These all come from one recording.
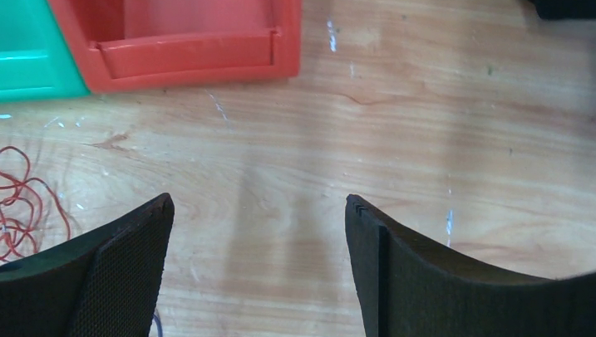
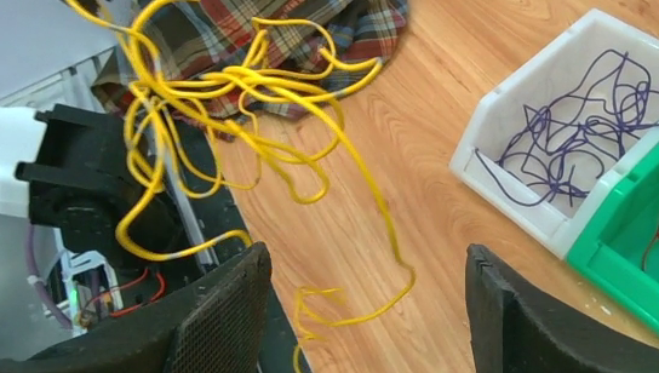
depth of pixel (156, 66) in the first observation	18.9 centimetres
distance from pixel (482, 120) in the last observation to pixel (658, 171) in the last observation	13.1 centimetres
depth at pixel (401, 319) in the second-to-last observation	8.8 centimetres
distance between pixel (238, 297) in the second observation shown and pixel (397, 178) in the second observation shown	36.7 centimetres
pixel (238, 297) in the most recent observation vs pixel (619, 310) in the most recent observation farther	pixel (619, 310) in the most recent observation
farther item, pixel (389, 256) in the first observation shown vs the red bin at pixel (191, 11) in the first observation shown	the red bin at pixel (191, 11) in the first observation shown
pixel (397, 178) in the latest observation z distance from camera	47.1 centimetres
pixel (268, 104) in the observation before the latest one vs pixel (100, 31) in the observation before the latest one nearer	pixel (100, 31) in the observation before the latest one
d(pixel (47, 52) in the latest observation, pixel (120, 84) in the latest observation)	14.8 centimetres
